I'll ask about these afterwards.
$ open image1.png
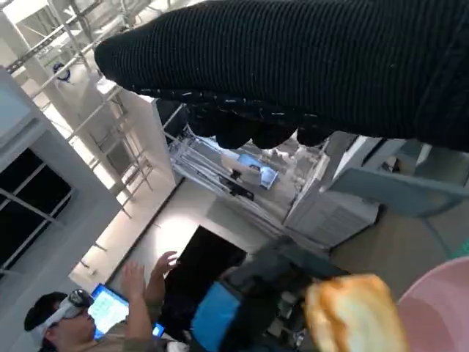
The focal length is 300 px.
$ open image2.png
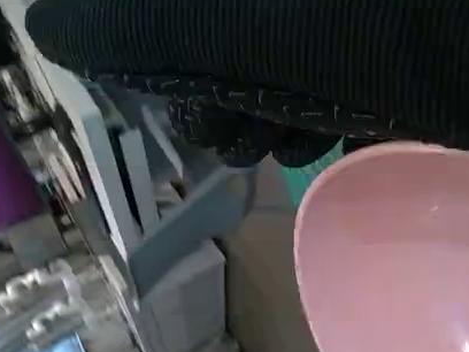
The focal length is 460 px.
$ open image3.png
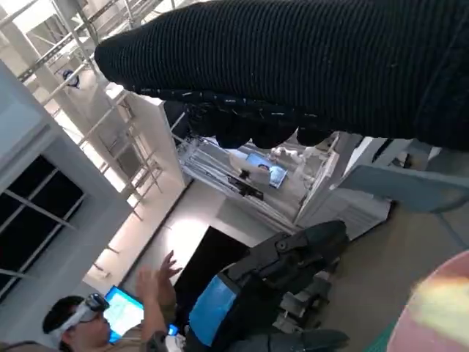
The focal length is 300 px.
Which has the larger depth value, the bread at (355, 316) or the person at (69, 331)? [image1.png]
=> the person
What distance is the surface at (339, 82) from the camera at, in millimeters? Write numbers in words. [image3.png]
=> seventy-nine millimetres
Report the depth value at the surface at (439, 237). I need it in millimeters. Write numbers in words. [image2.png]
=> one hundred fifty-five millimetres
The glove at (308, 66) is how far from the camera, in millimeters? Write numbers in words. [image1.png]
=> eighty millimetres
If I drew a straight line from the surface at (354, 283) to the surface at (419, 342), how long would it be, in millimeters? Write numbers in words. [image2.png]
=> thirty-seven millimetres
